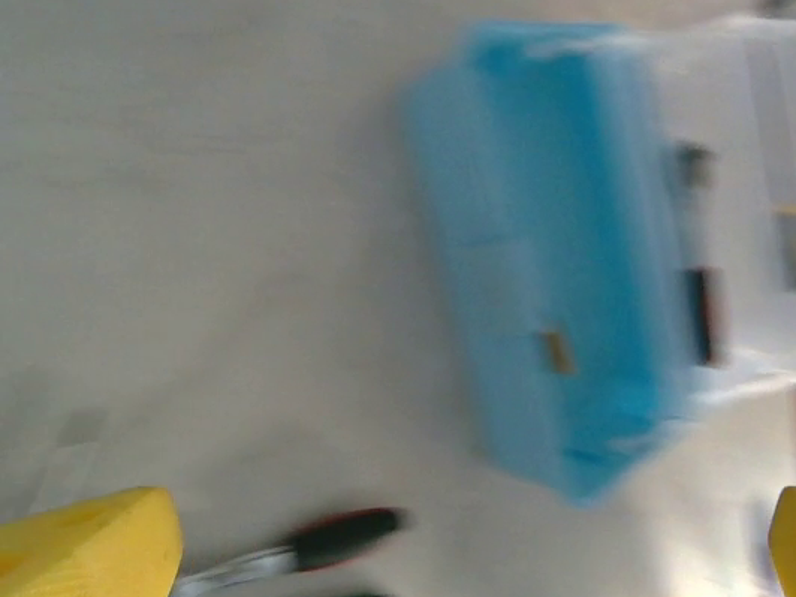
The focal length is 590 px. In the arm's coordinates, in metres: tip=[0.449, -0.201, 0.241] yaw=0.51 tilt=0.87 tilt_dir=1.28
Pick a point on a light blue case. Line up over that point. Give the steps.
Light blue case: pixel (543, 153)
Going straight down, the gripper lands at: (152, 419)
Offset right in the picture ≈ 0.237 m
Offset up in the picture ≈ 0.170 m
Picture right, in the arm's axes = (cos(yaw), sin(yaw)) = (cos(0.51), sin(0.51)) = (0.873, 0.488)
Picture up, in the arm's axes = (-sin(yaw), cos(yaw)) = (-0.488, 0.873)
Move = offset right · picture right + offset up · picture up = 0.237 · (0.873, 0.488) + 0.170 · (-0.488, 0.873) = (0.124, 0.264) m
Target = tip + move = (0.449, -0.201) + (0.124, 0.264) = (0.573, 0.063) m
Distance to move = √(0.124² + 0.264²) = 0.292 m
Lined up before the move (within 0.02 m)? 0.292 ≥ 0.02, so no
